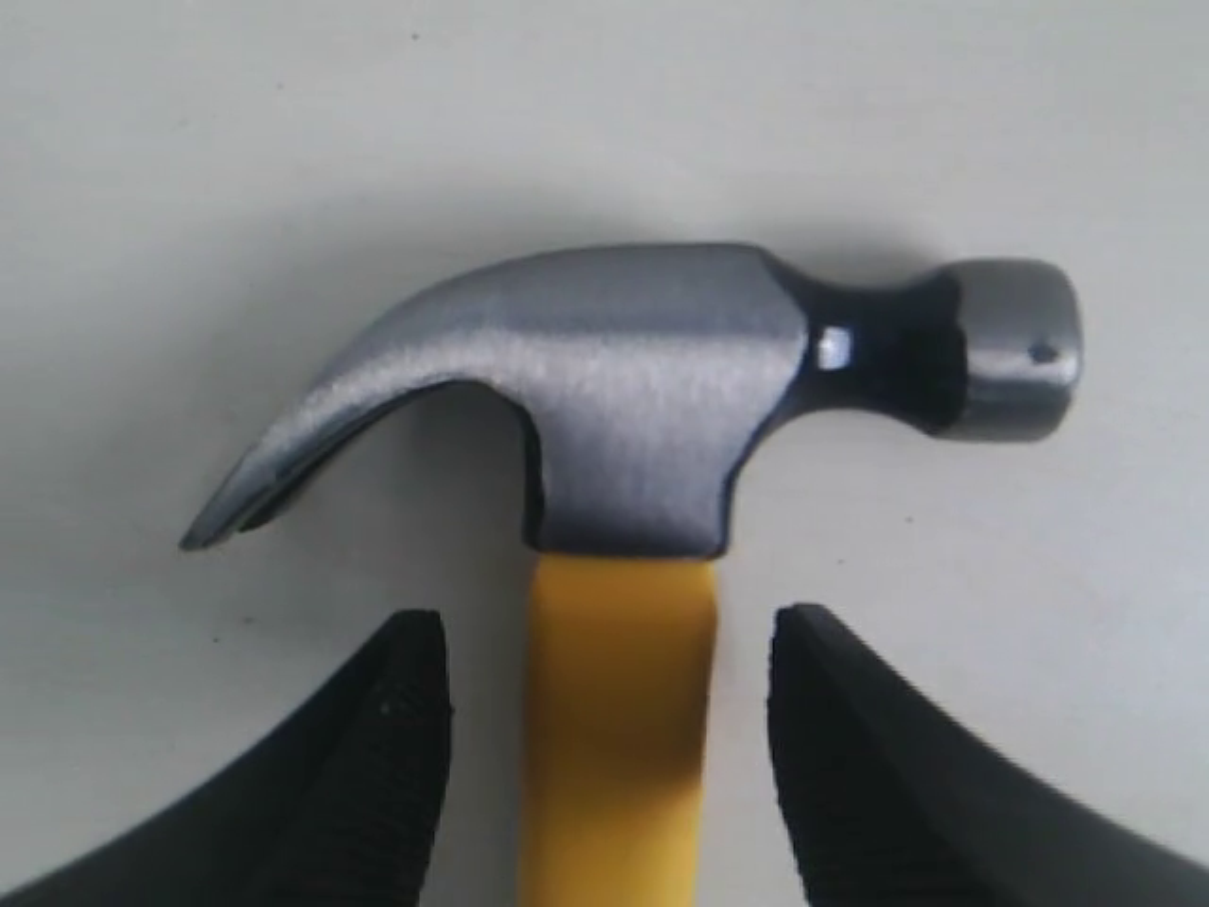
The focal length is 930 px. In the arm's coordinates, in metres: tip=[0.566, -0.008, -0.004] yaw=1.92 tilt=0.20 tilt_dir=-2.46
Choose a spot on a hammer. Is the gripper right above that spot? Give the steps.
Hammer: at (648, 363)
Spot straight below the gripper: (613, 678)
Gap right in the image ≈ 0.003 m
Gap up in the image ≈ 0.043 m
Image right, in the arm's axes = (cos(yaw), sin(yaw)) = (cos(1.92), sin(1.92)) = (-0.342, 0.940)
Image up, in the arm's axes = (-sin(yaw), cos(yaw)) = (-0.940, -0.342)
Move = gap right · image right + gap up · image up = 0.003 · (-0.342, 0.940) + 0.043 · (-0.940, -0.342) = (-0.041, -0.012) m
New position = tip + move = (0.566, -0.008) + (-0.041, -0.012) = (0.525, -0.020) m
Distance to move = √((-0.041)² + (-0.012)²) = 0.043 m
Lined up (within 0.02 m)? 0.043 ≥ 0.02, so no
